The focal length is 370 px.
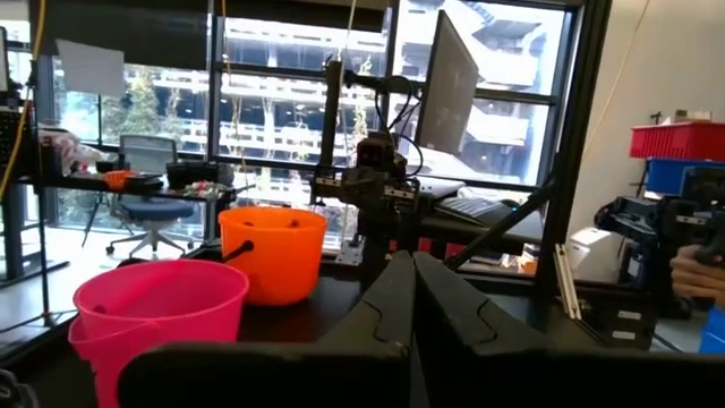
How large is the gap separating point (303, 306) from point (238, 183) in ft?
6.852

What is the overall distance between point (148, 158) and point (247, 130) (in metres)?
0.861

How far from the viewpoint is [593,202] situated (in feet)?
10.151

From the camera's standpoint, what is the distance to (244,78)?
3308mm

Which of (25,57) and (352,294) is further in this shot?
(25,57)

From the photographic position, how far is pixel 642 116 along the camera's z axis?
9.841ft

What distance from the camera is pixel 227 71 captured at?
3.260m

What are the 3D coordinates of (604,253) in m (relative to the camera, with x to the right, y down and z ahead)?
(1.999, 0.383, 3.047)

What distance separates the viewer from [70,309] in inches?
84.06

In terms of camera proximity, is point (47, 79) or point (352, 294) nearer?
point (352, 294)

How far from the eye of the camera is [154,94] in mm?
3246

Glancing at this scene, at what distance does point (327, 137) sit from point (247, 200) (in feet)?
7.570

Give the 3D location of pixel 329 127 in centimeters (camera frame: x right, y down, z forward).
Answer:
(-12.6, -27.6, 126.5)

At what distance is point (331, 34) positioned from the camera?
323.3cm

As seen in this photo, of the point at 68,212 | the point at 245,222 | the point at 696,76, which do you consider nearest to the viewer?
the point at 245,222

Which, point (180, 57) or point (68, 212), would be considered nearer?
point (180, 57)

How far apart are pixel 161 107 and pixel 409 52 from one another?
2.272 metres

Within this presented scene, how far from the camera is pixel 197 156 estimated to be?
11.169 feet

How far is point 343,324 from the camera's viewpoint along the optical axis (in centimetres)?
6.5

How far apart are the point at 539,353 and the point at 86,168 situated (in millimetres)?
2709

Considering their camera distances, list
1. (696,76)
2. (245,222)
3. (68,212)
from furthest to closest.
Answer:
(68,212) → (696,76) → (245,222)

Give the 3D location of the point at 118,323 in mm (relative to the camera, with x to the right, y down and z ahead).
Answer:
(-189, 89, 278)

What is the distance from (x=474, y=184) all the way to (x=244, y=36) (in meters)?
2.467
